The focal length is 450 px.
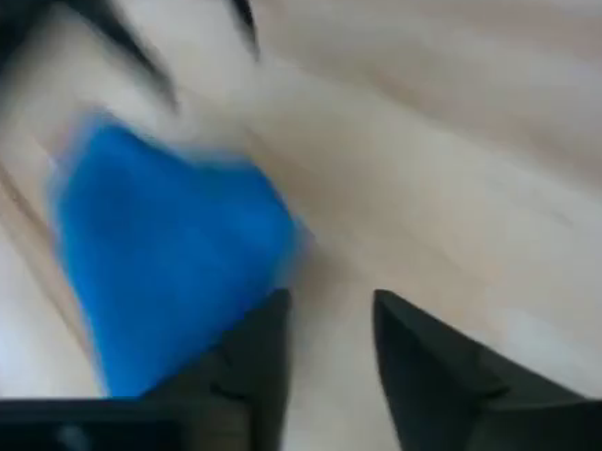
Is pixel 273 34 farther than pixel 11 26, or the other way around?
pixel 11 26

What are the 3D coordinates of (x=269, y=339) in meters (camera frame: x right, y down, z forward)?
(-0.006, 0.020, 0.076)

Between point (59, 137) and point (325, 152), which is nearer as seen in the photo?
point (325, 152)

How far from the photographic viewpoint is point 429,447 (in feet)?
0.24

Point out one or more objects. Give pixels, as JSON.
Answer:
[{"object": "blue towel", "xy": [172, 259]}]

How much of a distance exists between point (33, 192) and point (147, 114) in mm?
100

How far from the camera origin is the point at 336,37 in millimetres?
222

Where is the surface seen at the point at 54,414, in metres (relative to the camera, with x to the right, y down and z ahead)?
(-0.019, 0.015, 0.034)

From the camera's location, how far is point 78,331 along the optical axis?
227mm

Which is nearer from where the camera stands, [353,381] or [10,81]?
[353,381]

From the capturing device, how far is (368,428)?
0.492 feet

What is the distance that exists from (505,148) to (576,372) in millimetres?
79

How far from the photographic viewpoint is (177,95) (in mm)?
261

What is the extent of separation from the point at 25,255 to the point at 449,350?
280 millimetres

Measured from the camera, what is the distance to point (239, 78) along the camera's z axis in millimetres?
242

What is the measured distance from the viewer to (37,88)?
13.43 inches

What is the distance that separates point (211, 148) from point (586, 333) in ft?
0.59

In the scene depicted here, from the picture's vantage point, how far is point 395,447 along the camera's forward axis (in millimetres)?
144
